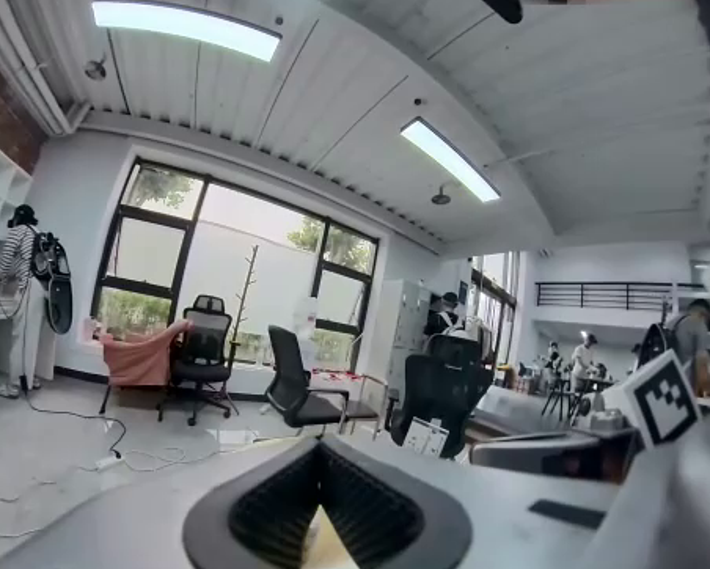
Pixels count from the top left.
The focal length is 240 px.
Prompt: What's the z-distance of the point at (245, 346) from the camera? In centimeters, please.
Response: around 265.7 cm

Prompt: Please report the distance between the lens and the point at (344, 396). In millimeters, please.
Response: around 1462 mm

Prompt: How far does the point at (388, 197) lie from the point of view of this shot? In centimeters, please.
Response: around 325.0 cm

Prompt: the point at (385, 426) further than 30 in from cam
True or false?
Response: true

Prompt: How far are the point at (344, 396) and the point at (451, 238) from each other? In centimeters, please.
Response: around 349.0 cm

